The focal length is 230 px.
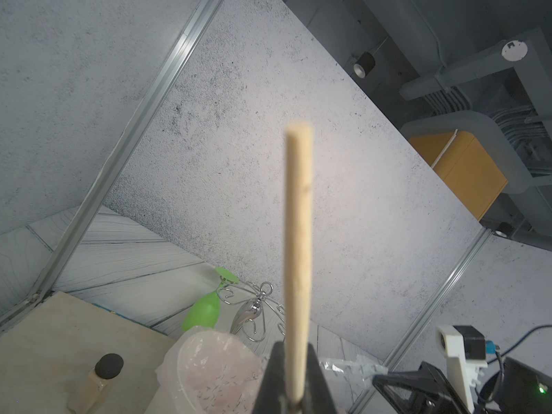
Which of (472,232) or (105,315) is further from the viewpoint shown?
(472,232)

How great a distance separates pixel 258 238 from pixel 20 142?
530mm

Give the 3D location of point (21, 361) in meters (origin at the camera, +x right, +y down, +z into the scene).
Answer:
(-0.488, 0.278, 0.452)

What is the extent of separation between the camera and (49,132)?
0.355 meters

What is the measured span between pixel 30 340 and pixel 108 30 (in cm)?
57.9

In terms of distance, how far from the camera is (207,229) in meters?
0.704

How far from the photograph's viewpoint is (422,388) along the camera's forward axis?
27.0cm

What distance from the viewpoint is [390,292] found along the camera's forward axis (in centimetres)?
88.2

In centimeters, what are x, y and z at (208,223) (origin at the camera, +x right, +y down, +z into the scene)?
(-19.8, 5.0, 70.1)

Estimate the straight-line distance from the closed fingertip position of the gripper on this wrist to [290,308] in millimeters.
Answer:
43

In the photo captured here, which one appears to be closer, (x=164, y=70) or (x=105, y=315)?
(x=164, y=70)

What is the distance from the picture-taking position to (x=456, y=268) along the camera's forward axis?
2.976ft

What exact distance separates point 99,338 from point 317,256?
637 millimetres

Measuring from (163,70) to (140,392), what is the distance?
68.6cm

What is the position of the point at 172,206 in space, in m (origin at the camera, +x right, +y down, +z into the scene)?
(-0.292, 0.003, 0.673)

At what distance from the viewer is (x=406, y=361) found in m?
0.907

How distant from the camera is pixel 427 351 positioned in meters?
0.862

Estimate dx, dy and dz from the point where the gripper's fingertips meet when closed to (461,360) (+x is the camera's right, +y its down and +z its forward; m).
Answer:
(0.217, 0.116, 0.164)

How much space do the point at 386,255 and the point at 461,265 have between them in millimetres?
358

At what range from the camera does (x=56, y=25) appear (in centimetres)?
27.0

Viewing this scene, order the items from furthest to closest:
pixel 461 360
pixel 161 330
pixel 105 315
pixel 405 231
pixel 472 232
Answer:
pixel 472 232 > pixel 405 231 > pixel 161 330 > pixel 105 315 > pixel 461 360

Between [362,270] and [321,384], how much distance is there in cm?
84.8

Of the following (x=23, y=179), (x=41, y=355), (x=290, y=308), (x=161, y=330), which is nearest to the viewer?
(x=290, y=308)

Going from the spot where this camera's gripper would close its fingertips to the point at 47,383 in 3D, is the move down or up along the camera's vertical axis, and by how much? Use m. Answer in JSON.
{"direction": "down", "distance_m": 0.260}

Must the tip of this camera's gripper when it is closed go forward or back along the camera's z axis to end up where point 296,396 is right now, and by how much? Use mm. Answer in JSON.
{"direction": "back", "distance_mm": 28}

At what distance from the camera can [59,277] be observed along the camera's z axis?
595mm

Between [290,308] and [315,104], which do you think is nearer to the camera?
[290,308]
